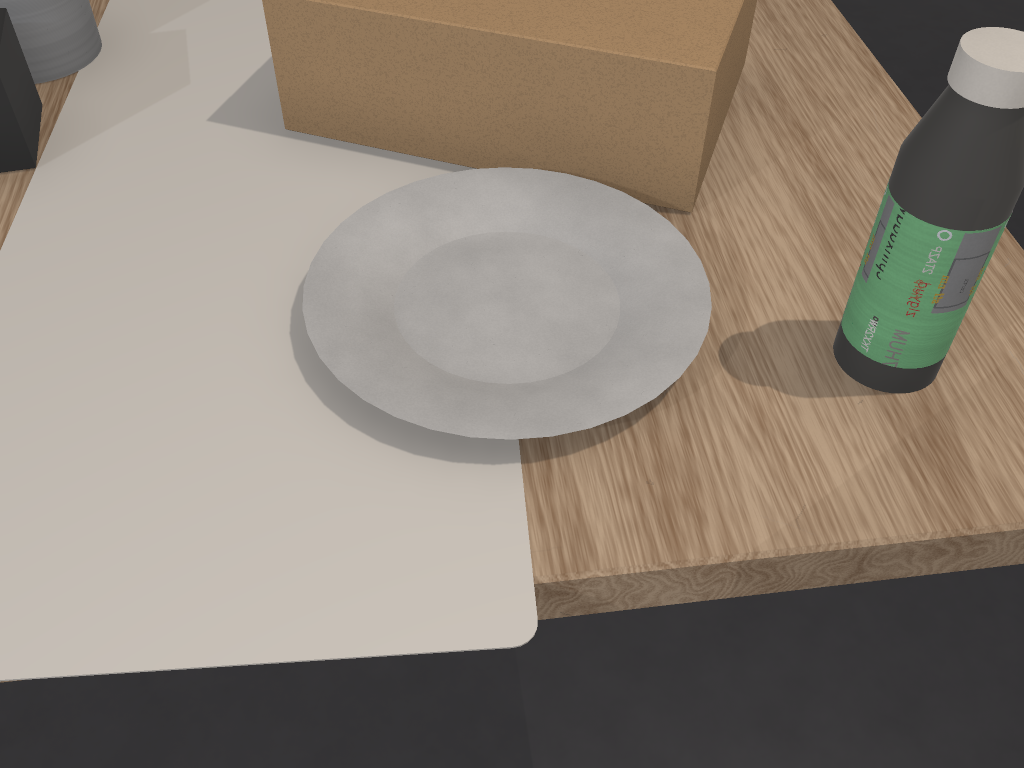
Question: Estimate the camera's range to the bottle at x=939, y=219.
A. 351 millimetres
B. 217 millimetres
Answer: A

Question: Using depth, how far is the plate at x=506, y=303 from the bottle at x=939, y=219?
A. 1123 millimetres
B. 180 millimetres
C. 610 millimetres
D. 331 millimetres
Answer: B

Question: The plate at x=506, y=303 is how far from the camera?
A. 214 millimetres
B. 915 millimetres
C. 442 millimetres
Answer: C

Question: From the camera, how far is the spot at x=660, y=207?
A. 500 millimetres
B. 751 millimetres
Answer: A

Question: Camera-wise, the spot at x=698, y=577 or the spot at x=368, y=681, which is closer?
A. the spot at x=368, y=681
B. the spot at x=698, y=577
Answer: B

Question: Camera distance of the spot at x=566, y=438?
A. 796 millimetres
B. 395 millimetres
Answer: B

